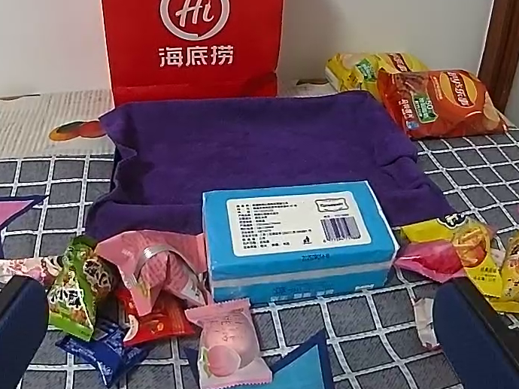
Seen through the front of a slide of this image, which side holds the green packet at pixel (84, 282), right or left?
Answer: left
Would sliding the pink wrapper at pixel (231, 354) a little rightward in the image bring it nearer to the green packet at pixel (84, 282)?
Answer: no
